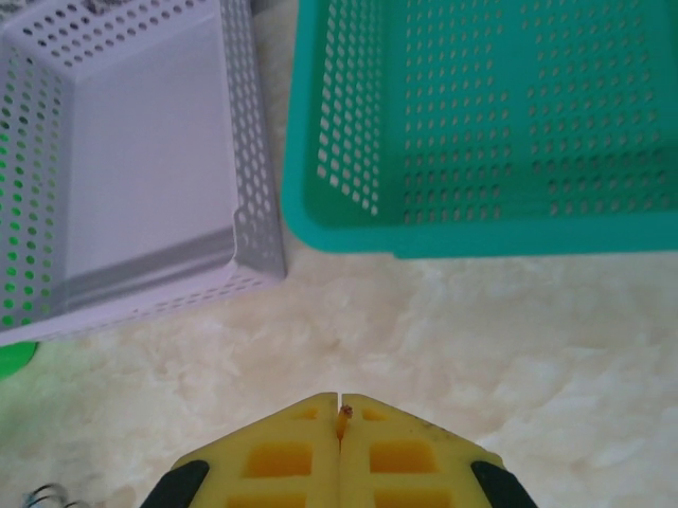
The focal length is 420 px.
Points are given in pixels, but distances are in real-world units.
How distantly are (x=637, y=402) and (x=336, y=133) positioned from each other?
0.239 metres

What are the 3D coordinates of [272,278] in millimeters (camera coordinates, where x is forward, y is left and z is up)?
(311, 49, -15)

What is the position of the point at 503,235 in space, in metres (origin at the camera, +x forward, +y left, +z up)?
(0.184, -0.073, 0.010)

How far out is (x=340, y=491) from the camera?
0.057m

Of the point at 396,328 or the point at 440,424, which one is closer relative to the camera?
the point at 440,424

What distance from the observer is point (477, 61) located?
32.2 centimetres

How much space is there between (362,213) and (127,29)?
0.355 metres

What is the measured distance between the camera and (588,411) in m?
0.244

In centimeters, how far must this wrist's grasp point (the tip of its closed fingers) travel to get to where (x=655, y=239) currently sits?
15.1

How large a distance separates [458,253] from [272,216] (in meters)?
0.178

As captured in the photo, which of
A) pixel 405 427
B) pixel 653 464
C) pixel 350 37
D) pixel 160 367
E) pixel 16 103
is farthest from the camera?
pixel 16 103

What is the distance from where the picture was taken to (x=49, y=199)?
16.30 inches

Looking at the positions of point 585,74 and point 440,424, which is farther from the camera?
point 585,74

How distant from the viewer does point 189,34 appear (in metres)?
0.440

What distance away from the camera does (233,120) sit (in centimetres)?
29.4

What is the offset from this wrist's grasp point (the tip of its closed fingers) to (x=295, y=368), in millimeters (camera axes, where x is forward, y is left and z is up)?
(217, 34, -47)

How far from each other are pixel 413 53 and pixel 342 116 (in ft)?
0.396

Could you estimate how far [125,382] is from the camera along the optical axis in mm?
357

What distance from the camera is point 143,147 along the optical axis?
419 millimetres

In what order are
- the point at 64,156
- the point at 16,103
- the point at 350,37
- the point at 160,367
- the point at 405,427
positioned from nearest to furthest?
the point at 405,427, the point at 350,37, the point at 160,367, the point at 16,103, the point at 64,156

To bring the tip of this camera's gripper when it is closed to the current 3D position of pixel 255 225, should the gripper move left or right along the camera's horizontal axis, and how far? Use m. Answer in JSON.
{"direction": "left", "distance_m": 0.059}

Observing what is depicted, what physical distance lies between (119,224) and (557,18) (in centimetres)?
41.7

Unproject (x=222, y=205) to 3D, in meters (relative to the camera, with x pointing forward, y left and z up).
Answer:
(0.368, 0.103, 0.047)

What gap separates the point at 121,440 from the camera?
344 millimetres

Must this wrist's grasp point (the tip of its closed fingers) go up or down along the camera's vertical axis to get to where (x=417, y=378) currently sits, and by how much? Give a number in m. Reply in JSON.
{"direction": "down", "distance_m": 0.045}

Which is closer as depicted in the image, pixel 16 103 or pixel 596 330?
pixel 596 330

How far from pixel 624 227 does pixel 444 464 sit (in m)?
0.152
